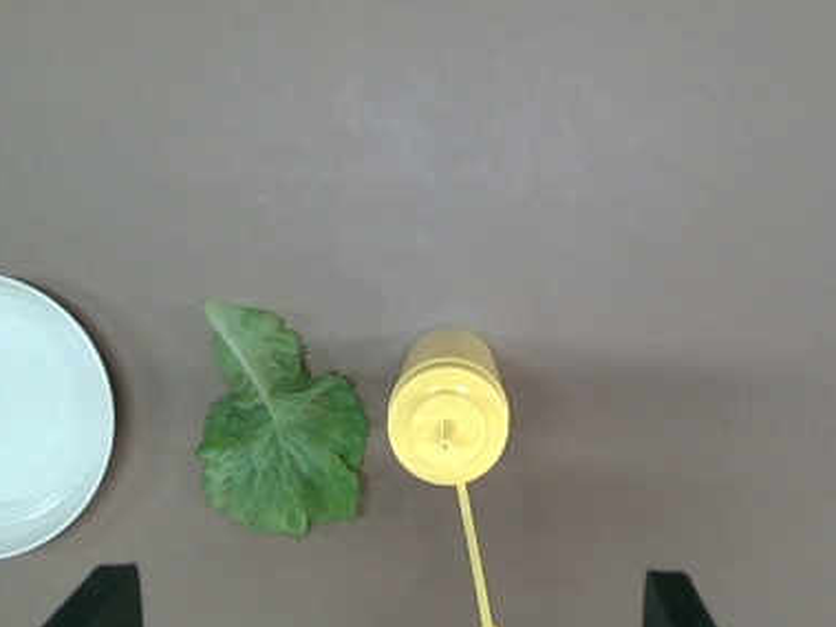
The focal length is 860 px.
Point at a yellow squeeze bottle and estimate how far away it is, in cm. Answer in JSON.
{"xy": [448, 411], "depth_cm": 41.7}
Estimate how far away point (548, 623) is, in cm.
60.0
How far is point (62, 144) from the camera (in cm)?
58.6
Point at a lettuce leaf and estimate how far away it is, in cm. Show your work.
Pixel: (283, 444)
Edges: (277, 532), (290, 329)
Span in pixels = √((290 - 277)² + (532 - 329)²) = 203 px
Physical span ≈ 13.9 cm
Distance from the camera = focal length · physical span / span in pixels = 860 · 13.9 / 203 = 58.9 cm
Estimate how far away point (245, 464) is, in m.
0.577
